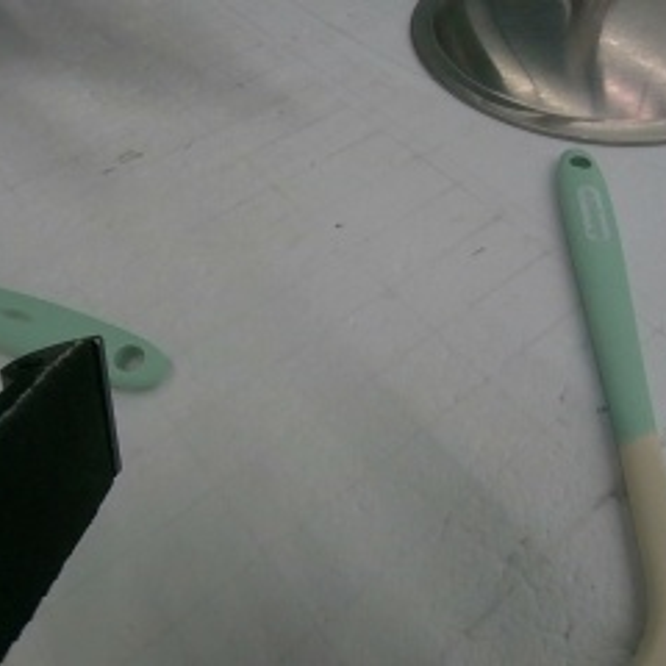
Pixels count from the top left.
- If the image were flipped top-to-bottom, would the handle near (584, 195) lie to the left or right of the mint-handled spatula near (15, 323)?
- right
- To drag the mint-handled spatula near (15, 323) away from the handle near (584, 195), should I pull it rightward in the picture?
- no
